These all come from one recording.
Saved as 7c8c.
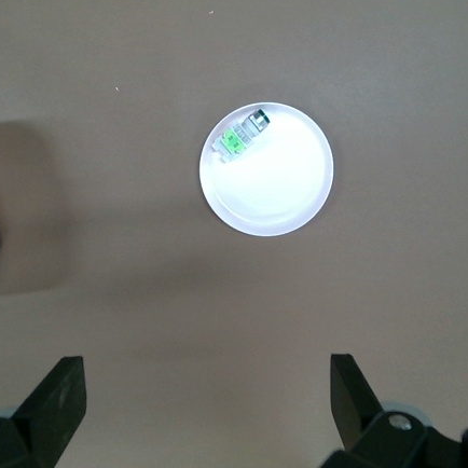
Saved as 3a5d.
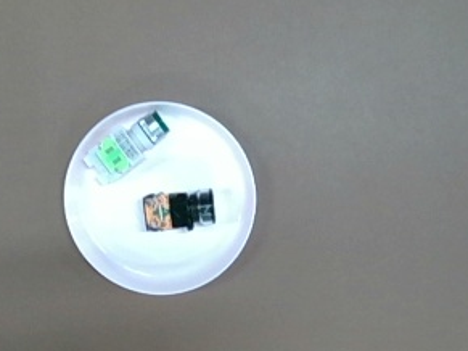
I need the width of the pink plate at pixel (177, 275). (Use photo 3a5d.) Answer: roughly 7.3 inches
